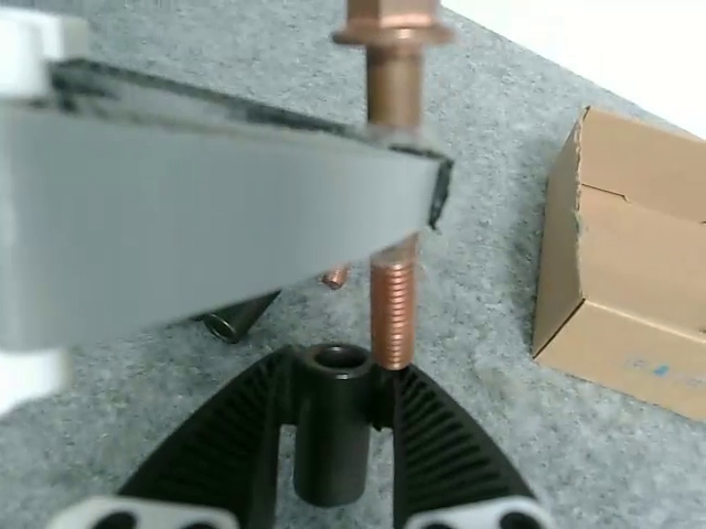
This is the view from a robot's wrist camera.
**How much farther into the scene does the spot at (678, 405) lie than the sleeve near (332, 431) (millimeters)?**
109 mm

**please estimate depth for the spot at (231, 334)
In millimeters, please.**
210 mm

**In this image, which is closer: the spot at (515, 440) or the spot at (498, 160)?**
the spot at (515, 440)

**If you measured straight from the spot at (232, 395) to the sleeve near (332, 431) with a ruler, what would you get (millimeters)?**
25 mm

**Depth reading at the spot at (522, 463) (millimeters)?**
200 mm

**Which one is farther, camera-wise: the spot at (225, 322) or the spot at (232, 395)?**
the spot at (225, 322)

